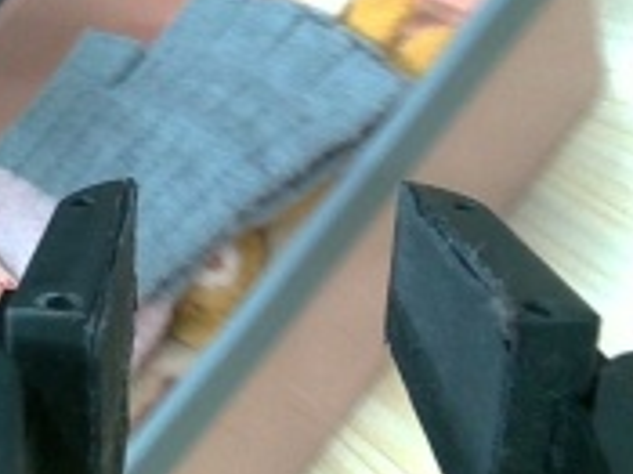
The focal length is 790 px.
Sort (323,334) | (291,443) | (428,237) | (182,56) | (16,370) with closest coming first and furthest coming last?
(16,370) → (428,237) → (323,334) → (291,443) → (182,56)

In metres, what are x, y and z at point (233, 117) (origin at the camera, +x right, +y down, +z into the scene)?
(-0.025, -0.036, 0.234)

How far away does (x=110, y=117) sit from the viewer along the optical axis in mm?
243

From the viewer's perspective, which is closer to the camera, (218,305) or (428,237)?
(428,237)

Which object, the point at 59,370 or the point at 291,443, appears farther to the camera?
the point at 291,443

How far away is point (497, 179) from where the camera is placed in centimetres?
23.4

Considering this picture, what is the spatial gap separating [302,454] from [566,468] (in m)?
0.165

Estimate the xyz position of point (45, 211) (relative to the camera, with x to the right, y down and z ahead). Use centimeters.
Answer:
(-8.3, -0.8, 23.0)

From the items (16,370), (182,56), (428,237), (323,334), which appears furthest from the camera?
(182,56)

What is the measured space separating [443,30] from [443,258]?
0.192 m

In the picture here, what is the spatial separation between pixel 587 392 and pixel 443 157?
0.128 metres

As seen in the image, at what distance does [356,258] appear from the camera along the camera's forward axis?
0.192m

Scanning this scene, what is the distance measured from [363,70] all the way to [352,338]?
79 mm

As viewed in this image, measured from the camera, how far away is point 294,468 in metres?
0.237

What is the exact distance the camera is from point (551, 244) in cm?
24.6

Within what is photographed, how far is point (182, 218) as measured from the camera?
0.220 m

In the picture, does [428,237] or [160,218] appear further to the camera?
[160,218]

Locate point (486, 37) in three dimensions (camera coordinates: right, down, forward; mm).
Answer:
(37, -44, 180)

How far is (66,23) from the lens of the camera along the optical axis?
304 mm

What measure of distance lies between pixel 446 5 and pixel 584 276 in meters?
0.113

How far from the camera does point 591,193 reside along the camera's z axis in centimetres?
24.8

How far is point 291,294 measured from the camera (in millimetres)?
173

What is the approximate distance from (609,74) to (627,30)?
0.016m
